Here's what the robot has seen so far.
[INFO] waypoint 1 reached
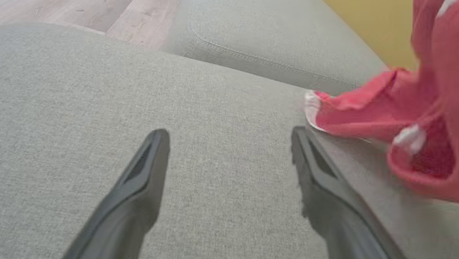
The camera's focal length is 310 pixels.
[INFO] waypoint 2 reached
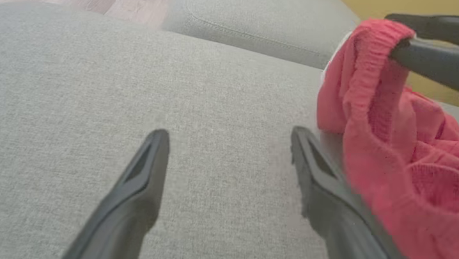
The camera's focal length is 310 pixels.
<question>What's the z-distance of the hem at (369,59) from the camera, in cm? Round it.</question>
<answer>18 cm</answer>
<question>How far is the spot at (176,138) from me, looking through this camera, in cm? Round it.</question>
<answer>26 cm</answer>
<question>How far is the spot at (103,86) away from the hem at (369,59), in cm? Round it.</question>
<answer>22 cm</answer>
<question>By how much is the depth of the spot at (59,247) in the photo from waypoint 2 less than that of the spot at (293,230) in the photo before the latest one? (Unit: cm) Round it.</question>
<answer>7 cm</answer>
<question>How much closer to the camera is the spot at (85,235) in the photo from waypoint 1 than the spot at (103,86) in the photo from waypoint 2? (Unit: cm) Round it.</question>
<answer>21 cm</answer>
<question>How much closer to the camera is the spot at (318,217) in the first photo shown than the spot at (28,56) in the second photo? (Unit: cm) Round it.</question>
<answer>21 cm</answer>
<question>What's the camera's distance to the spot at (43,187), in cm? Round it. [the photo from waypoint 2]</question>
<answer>20 cm</answer>
